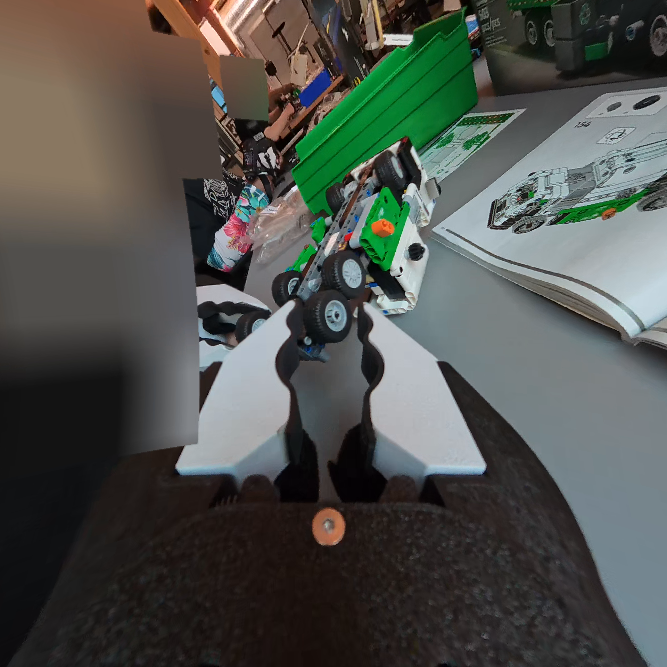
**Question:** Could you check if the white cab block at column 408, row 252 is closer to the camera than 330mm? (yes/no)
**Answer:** Yes

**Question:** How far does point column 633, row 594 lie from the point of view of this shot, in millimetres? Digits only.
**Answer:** 96

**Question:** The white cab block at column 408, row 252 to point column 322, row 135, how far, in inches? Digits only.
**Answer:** 19.4

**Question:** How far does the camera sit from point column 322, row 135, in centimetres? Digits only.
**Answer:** 57.1

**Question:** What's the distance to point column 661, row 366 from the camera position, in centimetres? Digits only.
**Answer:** 12.5

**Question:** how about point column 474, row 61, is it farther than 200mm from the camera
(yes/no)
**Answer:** Yes

